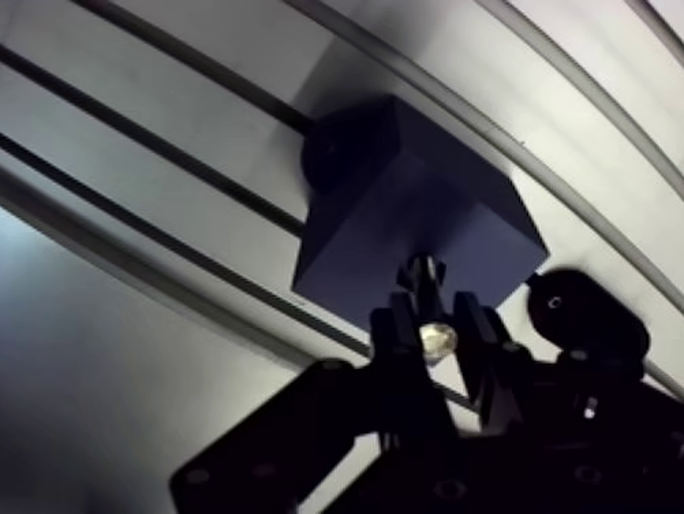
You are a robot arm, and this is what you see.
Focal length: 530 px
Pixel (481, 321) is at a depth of 15.4 centimetres.
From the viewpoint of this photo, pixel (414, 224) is 19.0 centimetres away.
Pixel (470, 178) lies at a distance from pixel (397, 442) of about 13.0 centimetres.
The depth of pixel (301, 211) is 26.9 centimetres.
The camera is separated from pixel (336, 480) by 38.1 centimetres.
